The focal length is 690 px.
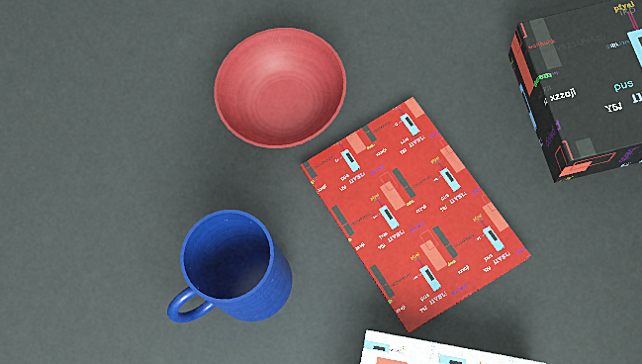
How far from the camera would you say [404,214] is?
0.684 metres

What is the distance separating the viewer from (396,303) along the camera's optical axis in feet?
2.150

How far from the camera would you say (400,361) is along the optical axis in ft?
1.920

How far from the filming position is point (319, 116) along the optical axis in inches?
28.73

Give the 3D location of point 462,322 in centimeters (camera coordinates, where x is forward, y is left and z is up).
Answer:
(65.3, -13.5, -13.5)

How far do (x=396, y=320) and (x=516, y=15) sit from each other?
359 millimetres

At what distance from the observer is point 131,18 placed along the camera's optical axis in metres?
0.806

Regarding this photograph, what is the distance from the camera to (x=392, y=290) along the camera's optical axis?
660mm

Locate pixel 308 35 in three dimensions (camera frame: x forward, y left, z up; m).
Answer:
(0.725, 0.014, 0.154)

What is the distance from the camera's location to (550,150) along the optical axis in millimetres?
677

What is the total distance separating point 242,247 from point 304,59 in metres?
0.215

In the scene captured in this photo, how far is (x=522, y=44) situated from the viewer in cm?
68.3

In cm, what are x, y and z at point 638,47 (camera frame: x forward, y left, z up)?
(66.0, -30.1, 12.7)

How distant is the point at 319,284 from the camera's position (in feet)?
2.227
